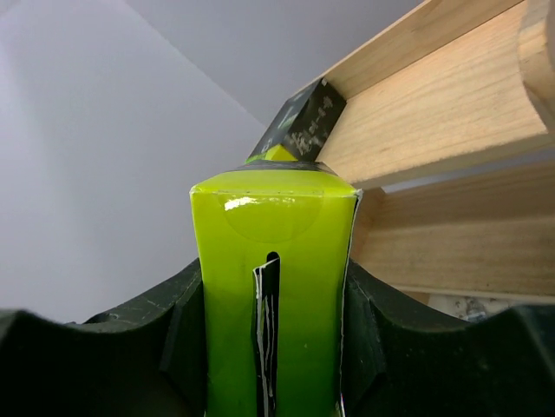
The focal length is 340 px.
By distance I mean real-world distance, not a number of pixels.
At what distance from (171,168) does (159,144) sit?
0.05m

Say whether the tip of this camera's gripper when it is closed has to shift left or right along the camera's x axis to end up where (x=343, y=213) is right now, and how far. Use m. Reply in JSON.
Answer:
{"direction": "right", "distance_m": 0.023}

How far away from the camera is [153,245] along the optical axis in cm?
68.7

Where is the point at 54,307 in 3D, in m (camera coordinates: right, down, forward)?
(-0.390, 0.177, 0.595)

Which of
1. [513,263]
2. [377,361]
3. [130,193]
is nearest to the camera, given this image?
[377,361]

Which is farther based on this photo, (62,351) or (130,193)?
(130,193)

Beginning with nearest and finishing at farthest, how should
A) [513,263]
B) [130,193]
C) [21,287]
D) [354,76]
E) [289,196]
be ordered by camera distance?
[289,196], [513,263], [354,76], [21,287], [130,193]

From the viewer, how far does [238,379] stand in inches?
4.51

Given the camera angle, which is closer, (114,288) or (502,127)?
(502,127)

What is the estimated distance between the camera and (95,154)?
2.137 feet

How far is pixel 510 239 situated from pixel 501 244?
0.01 metres

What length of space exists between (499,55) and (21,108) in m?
0.72

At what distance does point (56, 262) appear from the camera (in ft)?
1.98

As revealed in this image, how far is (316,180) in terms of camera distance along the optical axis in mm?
111

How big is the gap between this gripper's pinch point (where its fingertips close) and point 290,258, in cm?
4.6

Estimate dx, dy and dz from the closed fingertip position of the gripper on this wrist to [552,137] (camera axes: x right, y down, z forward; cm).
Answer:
(17.5, -6.2, 6.0)

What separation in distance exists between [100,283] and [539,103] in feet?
2.23

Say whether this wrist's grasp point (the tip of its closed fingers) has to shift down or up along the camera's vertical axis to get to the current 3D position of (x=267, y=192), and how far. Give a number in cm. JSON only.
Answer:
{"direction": "up", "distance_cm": 2.3}

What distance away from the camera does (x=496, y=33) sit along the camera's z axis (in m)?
0.32

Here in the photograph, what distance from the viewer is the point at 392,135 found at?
13.62 inches

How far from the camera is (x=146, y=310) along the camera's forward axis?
0.261 feet

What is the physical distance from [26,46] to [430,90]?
0.69 m

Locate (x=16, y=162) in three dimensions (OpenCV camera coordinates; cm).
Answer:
(-45.3, -7.9, 58.9)

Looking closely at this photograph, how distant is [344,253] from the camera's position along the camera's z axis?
0.346 ft

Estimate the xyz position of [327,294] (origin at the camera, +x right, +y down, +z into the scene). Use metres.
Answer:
(0.016, 0.027, 0.107)

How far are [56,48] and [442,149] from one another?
0.70 meters

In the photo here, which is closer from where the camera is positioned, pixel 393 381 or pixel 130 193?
pixel 393 381
